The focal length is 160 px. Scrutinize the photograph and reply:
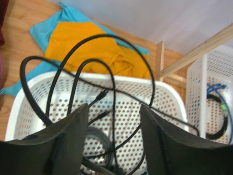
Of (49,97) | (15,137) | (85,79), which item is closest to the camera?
(15,137)

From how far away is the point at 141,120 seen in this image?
0.14 meters

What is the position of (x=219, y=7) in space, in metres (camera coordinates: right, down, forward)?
(0.270, -0.208, 0.411)

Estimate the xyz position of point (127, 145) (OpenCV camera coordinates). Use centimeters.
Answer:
(2.7, 14.4, 38.8)

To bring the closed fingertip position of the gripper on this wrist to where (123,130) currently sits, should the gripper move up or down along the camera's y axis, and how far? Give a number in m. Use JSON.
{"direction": "down", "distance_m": 0.085}

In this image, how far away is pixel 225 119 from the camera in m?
0.51

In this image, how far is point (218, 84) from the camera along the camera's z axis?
0.50 m

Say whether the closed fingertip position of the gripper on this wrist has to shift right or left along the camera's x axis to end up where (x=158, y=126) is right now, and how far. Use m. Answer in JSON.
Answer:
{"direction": "right", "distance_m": 0.026}

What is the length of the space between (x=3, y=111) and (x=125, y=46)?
0.35 m

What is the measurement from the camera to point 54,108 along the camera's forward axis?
34.1 cm

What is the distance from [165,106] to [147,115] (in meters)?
0.31

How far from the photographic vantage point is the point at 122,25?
50.6 cm

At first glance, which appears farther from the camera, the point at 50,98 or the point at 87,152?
the point at 87,152

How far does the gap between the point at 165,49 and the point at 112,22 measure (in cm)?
21.6

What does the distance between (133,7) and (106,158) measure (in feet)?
1.32

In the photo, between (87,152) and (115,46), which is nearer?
(87,152)

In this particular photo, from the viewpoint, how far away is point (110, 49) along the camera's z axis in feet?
1.29

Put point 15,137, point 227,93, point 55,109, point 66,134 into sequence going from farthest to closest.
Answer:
point 227,93 > point 55,109 > point 15,137 > point 66,134

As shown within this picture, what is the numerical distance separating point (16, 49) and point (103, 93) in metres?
0.24

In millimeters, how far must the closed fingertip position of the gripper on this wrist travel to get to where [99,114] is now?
235

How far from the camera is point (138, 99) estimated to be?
0.41m

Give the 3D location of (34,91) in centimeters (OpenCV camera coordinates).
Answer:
(-14.6, 0.7, 27.9)

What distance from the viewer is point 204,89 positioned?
0.38 metres

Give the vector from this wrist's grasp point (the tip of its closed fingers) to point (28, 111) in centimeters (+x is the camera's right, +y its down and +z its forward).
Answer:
(-15.9, 2.3, 13.5)

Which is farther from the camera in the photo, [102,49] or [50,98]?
[102,49]

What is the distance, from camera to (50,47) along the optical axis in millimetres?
387

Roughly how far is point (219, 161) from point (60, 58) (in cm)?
38.3
